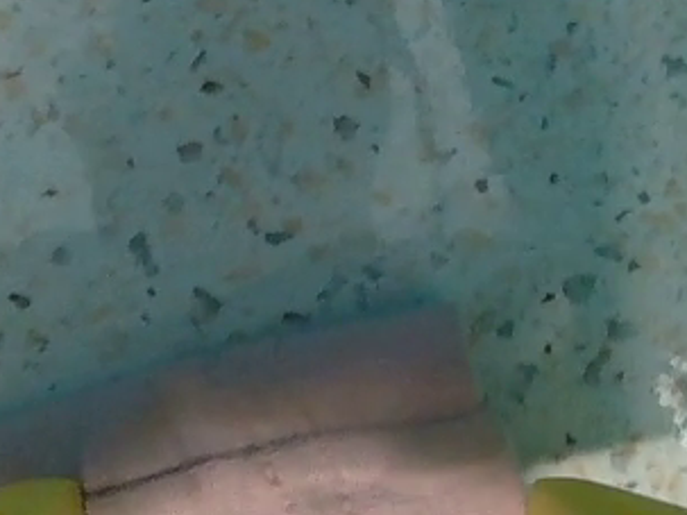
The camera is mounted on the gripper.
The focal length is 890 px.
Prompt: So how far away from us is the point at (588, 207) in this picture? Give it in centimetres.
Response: 10 centimetres

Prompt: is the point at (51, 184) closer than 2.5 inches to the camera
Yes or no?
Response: No

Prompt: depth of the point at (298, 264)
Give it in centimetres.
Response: 10 centimetres

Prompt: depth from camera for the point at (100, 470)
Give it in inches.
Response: 4 inches

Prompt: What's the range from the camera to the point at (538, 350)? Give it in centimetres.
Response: 10 centimetres

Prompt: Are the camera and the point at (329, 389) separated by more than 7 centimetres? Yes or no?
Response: Yes

